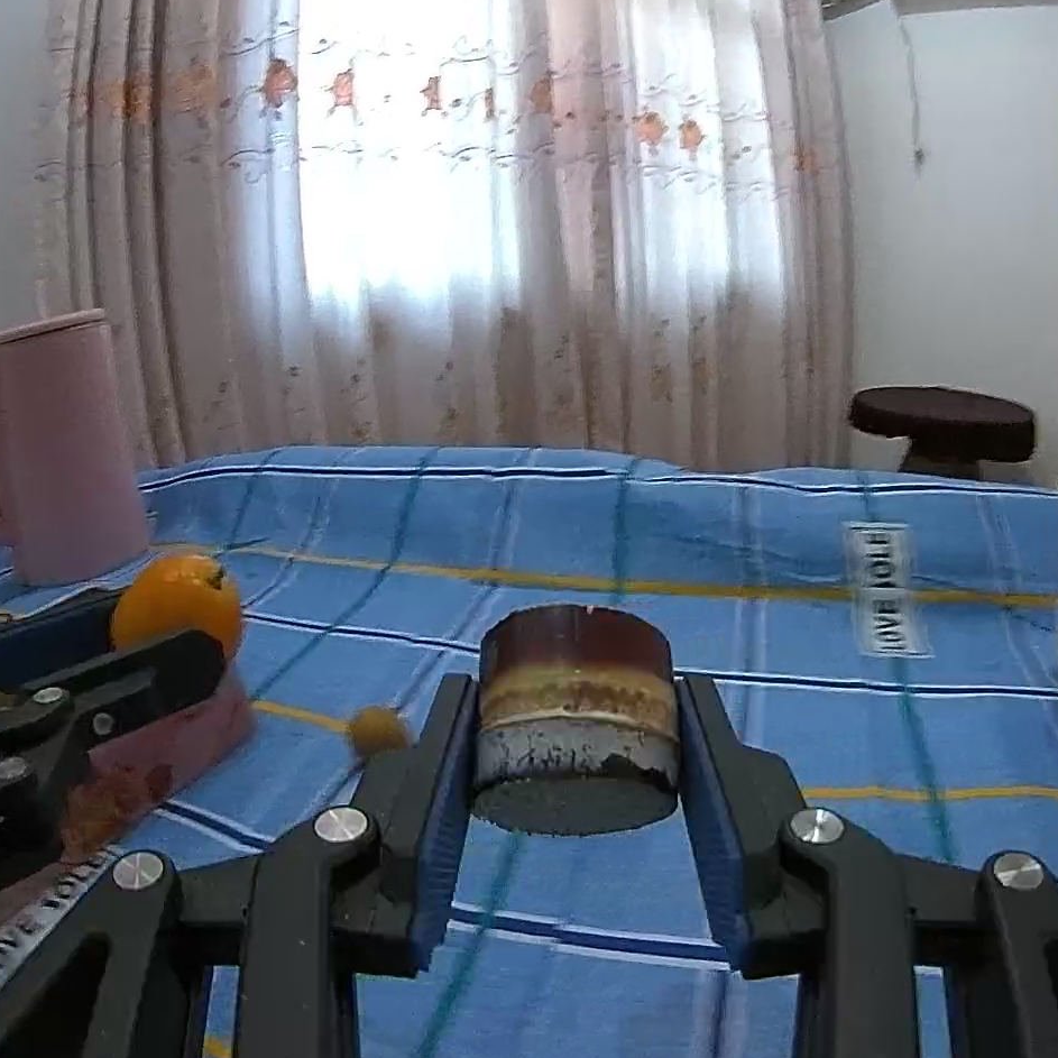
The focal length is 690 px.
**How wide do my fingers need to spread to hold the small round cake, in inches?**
Best guess: 1.2 inches.

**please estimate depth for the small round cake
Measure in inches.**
3.8 inches or so.

